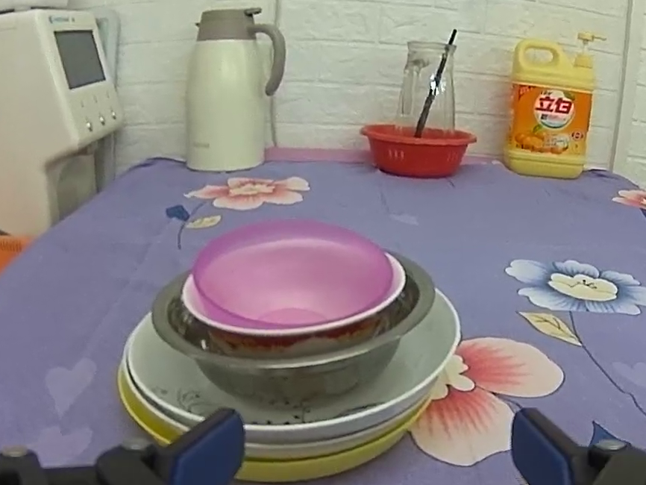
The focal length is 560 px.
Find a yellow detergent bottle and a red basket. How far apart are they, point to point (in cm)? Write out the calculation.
Yellow detergent bottle: pixel (552, 91), depth ≈ 86.9 cm
Red basket: pixel (431, 155), depth ≈ 80.9 cm
Gap across the image ≈ 24.5 cm
Depth gap = 86.9 − 80.9 = 6.0 cm
Straight-line distance = √(gap across the image² + depth gap²) = √(24.5² + 6.0²) = 25.2 cm
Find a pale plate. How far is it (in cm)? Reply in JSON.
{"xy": [166, 377], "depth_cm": 26.4}
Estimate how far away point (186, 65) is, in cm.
86.5
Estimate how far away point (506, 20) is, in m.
0.918
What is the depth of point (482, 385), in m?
0.325
